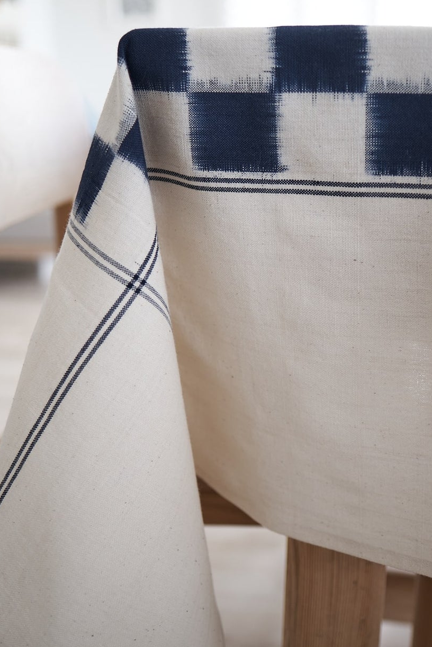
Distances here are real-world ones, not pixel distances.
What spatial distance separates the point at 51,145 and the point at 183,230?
43 centimetres

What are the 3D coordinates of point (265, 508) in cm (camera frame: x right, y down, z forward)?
(4, 13, 47)

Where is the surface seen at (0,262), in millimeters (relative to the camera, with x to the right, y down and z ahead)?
(-1142, -325, 3364)

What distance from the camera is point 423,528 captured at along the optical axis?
0.42 meters

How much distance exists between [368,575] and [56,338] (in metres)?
0.29

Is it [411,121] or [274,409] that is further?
[274,409]

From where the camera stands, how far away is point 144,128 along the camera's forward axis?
0.39m

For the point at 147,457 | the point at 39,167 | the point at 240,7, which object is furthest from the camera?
the point at 240,7

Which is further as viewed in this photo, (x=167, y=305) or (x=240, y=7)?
(x=240, y=7)

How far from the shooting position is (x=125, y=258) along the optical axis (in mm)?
371

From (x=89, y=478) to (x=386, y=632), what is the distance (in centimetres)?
85

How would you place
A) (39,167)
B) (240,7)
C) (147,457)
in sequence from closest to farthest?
(147,457) → (39,167) → (240,7)

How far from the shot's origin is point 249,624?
3.42 feet

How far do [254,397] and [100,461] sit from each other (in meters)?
0.11

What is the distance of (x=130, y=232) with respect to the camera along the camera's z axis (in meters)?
0.37

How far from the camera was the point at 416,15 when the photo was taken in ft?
12.3

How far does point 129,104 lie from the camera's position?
0.36m

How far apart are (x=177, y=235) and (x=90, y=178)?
7 cm

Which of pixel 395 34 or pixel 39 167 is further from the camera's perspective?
pixel 39 167

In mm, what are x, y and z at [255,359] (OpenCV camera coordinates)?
(26, 23, 424)

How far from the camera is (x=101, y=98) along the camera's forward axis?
4.32m

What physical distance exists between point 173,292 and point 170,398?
0.09 m

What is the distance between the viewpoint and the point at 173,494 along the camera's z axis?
403 mm
